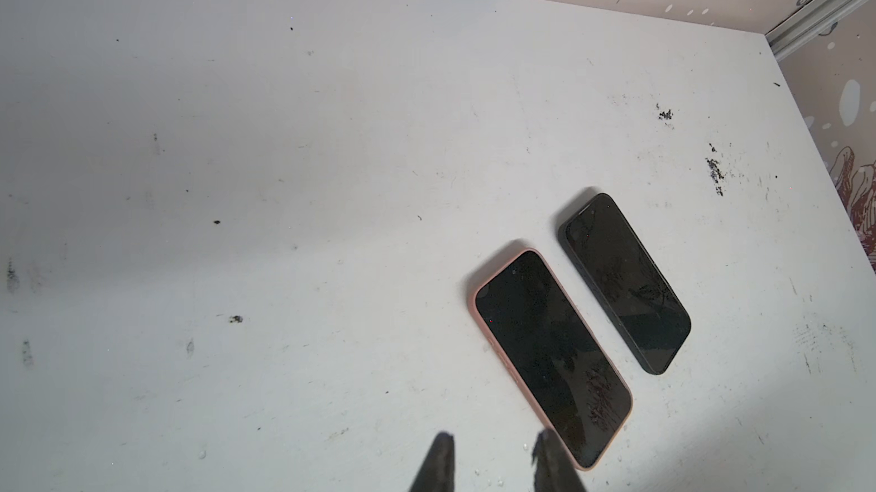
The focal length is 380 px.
- Suppose a toss meant for the black phone at (628,285) hit the pink-cased phone at (472,297) instead. Did it go wide to the left or right of the target, as seen by the camera?
- Left.
- Trimming the picture from its left side, which would disappear sooner: the black phone at (628,285) or the pink-cased phone at (472,297)?
- The pink-cased phone.
